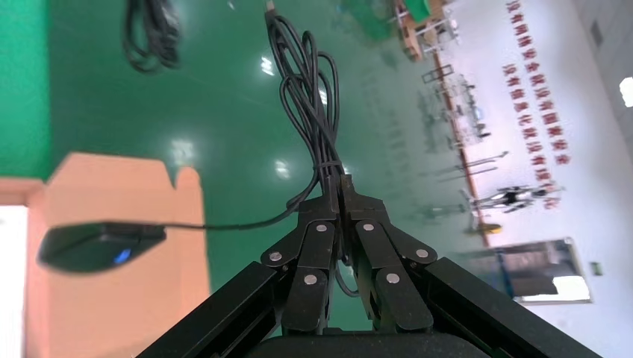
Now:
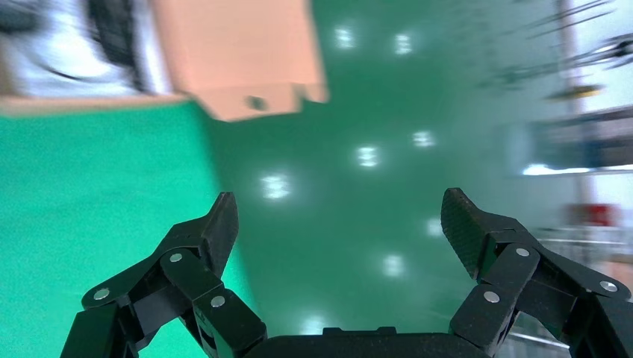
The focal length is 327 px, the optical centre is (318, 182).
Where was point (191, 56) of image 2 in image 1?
[71, 294]
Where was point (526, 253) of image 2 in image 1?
on the gripper
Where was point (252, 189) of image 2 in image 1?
out of view
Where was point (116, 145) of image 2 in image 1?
out of view
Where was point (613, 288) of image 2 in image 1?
on the gripper
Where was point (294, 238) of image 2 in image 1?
out of view
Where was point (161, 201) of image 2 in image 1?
out of view
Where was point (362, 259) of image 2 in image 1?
out of view
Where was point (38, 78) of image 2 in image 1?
out of view
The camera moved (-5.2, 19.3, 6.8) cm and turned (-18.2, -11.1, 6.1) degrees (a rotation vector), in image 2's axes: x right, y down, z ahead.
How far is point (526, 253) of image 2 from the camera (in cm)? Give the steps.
In image 1: it moves with the camera, so can't triangulate
Depth by eye ≈ 9.8 cm
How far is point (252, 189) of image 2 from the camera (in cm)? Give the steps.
In image 1: out of view, so can't triangulate
Depth by eye ≈ 52.6 cm
